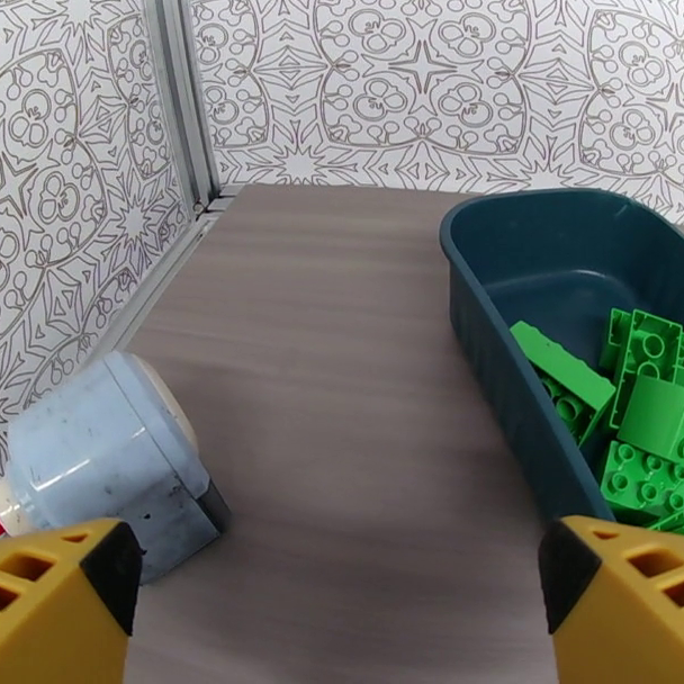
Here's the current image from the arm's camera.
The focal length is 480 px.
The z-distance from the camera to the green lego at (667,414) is 6 inches.
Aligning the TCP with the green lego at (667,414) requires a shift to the right.
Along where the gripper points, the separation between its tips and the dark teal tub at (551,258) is 9 inches.
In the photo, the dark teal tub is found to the right of the gripper.
